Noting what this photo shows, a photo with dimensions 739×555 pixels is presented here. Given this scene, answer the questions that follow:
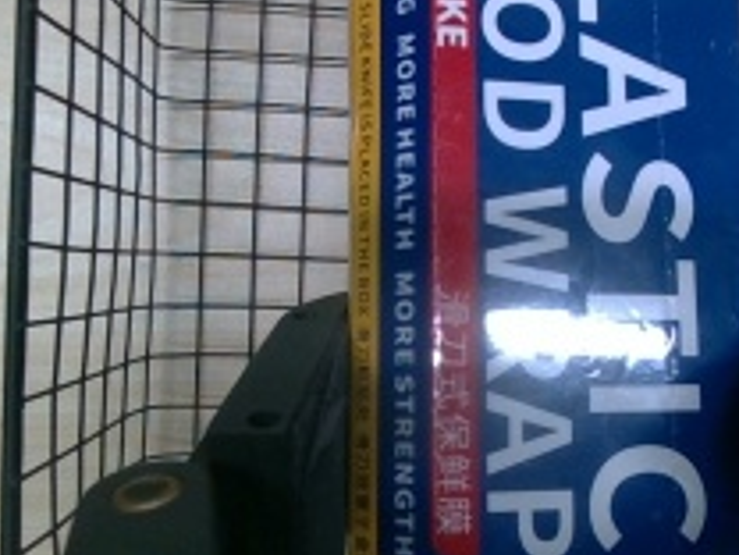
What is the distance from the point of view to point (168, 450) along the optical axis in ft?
0.690

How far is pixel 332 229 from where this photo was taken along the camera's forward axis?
8.26 inches

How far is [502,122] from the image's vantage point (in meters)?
0.087

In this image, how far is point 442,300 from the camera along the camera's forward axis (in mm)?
84

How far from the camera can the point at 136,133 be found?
192 mm

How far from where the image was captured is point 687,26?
3.57 inches

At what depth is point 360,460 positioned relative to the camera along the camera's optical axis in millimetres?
85

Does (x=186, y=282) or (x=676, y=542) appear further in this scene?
(x=186, y=282)

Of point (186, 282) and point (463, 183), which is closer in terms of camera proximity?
point (463, 183)

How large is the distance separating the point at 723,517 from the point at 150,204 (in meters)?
0.166

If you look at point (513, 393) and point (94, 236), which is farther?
point (94, 236)

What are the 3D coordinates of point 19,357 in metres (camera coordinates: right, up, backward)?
(-0.057, -0.013, -0.134)

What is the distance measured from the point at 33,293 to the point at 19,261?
0.082 metres

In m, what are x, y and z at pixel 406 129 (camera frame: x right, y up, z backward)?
(0.004, 0.017, -0.088)

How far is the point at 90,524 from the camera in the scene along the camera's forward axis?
0.216 feet

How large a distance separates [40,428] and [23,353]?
0.283 feet

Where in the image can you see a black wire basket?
(161, 90)

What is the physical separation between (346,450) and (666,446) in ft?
0.118
